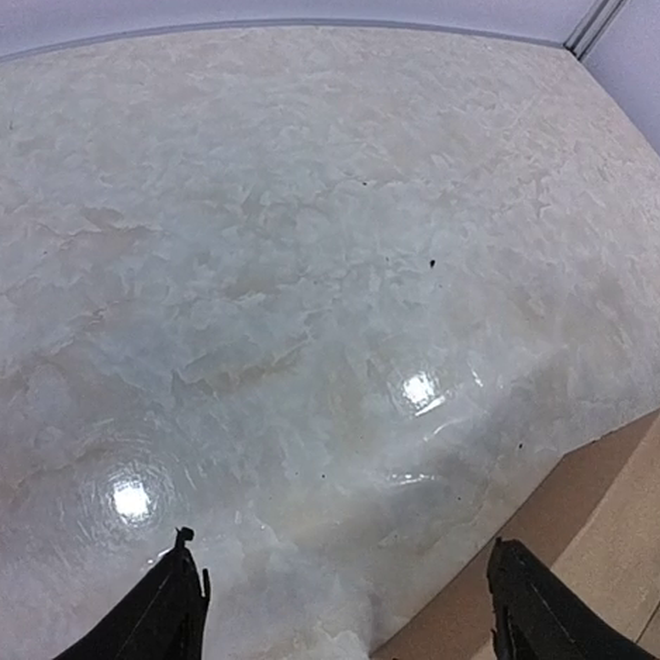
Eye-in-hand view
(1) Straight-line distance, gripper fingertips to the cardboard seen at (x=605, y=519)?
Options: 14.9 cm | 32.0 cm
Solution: 14.9 cm
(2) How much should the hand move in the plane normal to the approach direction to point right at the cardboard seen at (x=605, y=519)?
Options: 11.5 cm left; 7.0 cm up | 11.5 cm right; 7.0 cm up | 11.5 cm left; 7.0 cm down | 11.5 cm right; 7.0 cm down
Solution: 11.5 cm right; 7.0 cm down
